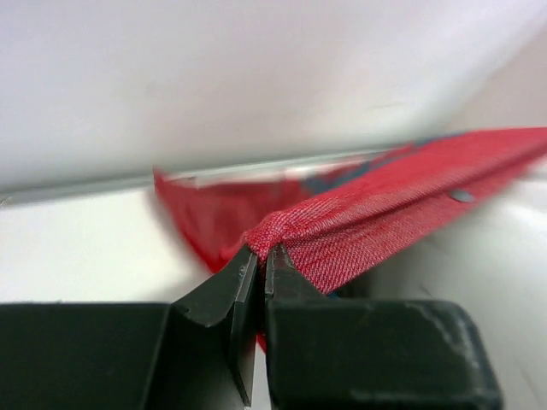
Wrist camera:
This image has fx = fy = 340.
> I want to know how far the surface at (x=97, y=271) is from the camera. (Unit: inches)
22.3 inches.
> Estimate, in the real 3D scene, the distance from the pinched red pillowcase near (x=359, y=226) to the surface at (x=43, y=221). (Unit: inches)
24.2 inches.
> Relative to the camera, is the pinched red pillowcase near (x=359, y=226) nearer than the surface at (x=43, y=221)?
Yes.
